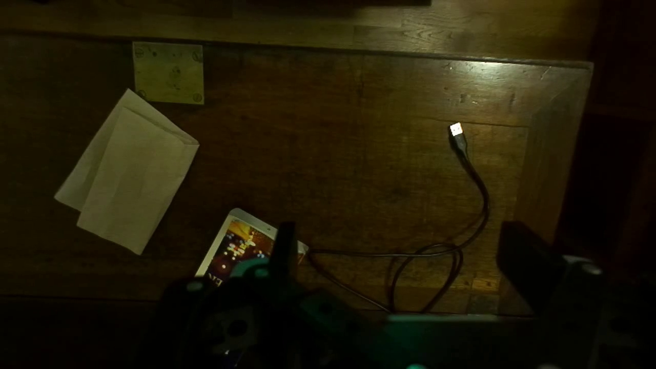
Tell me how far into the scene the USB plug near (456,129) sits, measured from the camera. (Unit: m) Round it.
Approx. 0.45 m.
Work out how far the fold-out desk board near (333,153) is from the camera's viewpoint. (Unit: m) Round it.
Approx. 0.45 m.
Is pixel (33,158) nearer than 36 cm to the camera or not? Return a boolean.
False
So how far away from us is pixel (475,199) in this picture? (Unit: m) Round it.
Approx. 0.47 m.
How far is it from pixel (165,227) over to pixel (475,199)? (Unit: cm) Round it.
Approx. 39 cm.
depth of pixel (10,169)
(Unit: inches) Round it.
Approx. 18 in.
